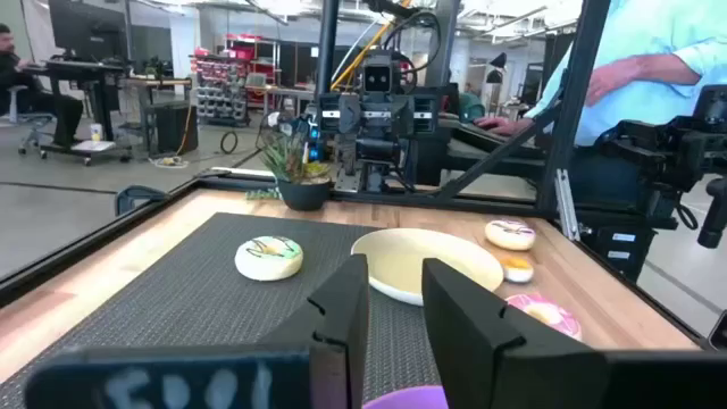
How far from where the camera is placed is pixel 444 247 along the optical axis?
49.8 cm

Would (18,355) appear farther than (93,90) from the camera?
No

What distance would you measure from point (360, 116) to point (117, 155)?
3587 millimetres

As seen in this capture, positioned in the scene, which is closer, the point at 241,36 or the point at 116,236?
the point at 116,236

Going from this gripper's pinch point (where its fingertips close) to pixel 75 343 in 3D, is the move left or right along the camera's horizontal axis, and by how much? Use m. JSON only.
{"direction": "left", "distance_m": 0.250}

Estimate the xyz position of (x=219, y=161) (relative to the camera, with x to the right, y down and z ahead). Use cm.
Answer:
(-132.0, -41.5, 329.4)

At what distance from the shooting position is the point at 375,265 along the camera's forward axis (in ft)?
1.458

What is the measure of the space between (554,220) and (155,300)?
0.671 meters

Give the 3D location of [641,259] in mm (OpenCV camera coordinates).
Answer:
(628, 118, 833)

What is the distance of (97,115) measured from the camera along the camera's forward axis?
3.310 meters

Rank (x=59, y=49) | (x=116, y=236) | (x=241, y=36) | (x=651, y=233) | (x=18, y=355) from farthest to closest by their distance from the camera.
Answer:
(x=241, y=36) > (x=59, y=49) > (x=651, y=233) > (x=116, y=236) > (x=18, y=355)

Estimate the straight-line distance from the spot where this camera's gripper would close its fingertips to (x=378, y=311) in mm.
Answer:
278

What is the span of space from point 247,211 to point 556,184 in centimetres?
57.1

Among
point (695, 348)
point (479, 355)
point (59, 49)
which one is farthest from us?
point (59, 49)

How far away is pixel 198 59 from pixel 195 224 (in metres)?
3.803

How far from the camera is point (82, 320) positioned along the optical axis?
0.324 metres

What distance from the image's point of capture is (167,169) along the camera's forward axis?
315.2 centimetres

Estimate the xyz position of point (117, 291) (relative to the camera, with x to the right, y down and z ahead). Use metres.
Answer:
(-0.252, 0.084, 0.369)

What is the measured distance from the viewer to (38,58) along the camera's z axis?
3.191 m

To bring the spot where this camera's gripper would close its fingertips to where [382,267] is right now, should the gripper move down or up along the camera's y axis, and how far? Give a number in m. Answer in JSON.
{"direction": "down", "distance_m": 0.052}

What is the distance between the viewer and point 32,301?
0.342m

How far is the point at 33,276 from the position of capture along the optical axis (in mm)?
375

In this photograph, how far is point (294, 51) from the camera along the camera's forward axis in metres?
3.756

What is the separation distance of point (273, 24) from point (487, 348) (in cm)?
428.8

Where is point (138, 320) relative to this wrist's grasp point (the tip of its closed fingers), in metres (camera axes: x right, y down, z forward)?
(-0.218, 0.083, 0.222)

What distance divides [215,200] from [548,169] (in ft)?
2.033

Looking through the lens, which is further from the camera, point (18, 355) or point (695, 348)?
point (695, 348)
